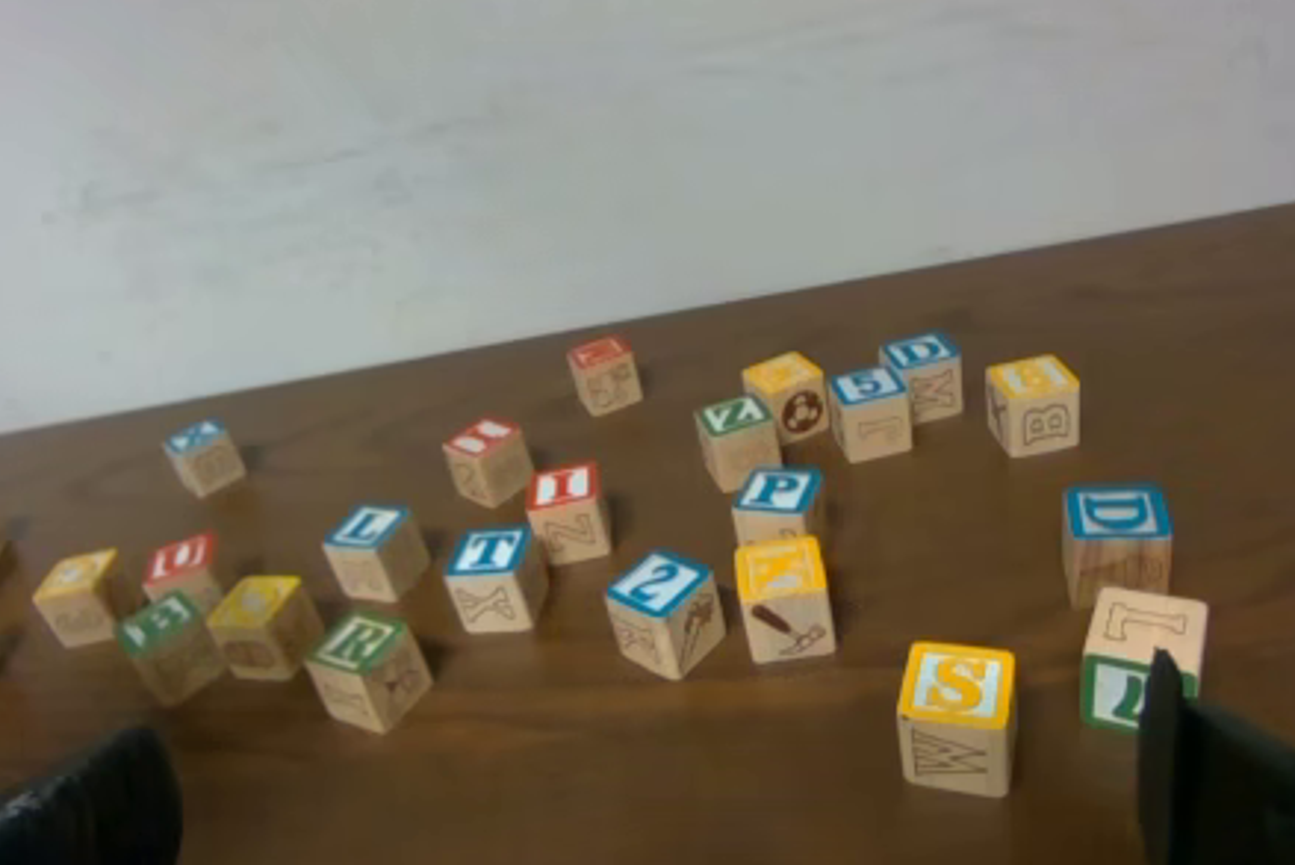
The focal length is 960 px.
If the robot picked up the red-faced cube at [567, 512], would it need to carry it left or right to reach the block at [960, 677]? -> Right
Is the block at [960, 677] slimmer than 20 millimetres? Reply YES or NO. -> NO
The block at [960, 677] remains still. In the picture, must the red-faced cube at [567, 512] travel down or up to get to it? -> Down
